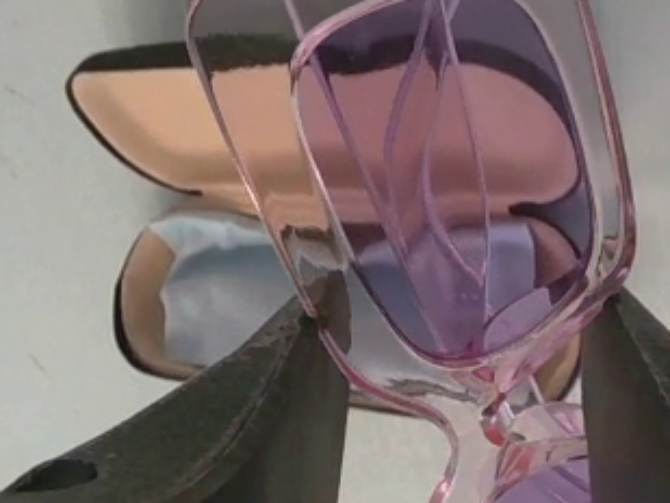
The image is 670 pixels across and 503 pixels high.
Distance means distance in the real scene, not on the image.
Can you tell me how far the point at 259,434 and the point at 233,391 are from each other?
0.012 meters

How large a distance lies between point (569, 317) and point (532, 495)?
0.036 m

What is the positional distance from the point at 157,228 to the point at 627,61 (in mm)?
167

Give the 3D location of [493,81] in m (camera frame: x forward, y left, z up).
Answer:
(0.131, -0.023, 0.024)

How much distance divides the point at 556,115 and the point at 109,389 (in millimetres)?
292

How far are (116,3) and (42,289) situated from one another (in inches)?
4.92

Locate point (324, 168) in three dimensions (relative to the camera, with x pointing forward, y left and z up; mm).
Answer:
(136, 1, 12)

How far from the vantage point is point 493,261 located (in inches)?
5.52

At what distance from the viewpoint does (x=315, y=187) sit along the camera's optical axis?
0.137 metres

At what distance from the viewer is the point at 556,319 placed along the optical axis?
0.143 m

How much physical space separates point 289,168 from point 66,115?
0.237 meters

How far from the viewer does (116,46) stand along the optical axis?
1.086 ft

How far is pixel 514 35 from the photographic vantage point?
128mm

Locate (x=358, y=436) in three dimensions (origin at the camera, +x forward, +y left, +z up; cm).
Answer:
(33.3, -1.0, -6.4)

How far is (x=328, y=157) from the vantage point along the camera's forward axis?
0.135 meters

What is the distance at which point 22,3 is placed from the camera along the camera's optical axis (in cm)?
34.7

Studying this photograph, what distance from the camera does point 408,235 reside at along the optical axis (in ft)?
0.455

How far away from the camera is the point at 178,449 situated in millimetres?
84
